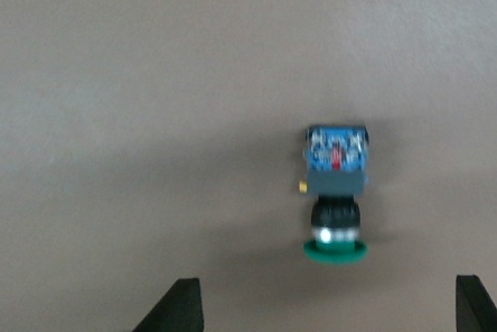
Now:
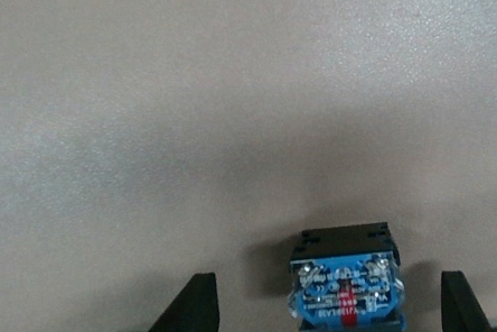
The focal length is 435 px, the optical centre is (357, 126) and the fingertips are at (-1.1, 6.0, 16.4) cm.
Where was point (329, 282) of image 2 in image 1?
[328, 144]
